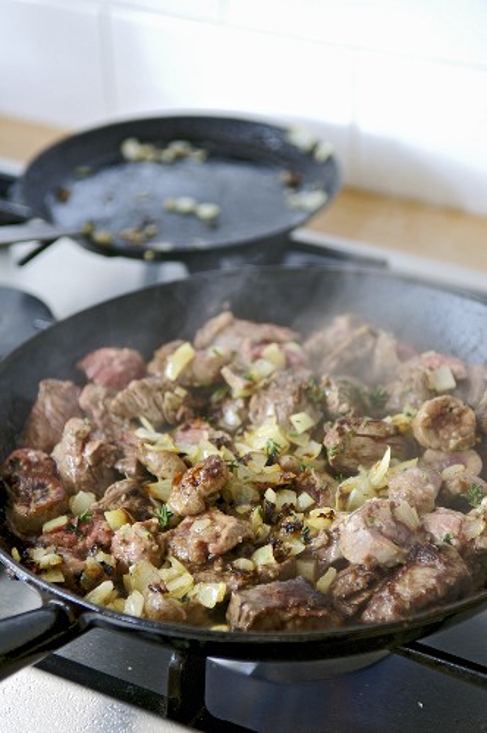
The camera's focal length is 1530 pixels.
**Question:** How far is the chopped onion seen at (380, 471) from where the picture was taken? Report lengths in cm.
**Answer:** 82.0

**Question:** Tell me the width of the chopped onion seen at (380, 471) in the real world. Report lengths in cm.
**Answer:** 0.8

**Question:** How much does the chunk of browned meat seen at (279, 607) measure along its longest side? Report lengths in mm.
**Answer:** 48

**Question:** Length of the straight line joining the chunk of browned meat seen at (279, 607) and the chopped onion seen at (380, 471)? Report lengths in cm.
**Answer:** 11.9

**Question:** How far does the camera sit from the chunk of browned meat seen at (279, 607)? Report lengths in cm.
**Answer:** 73.4

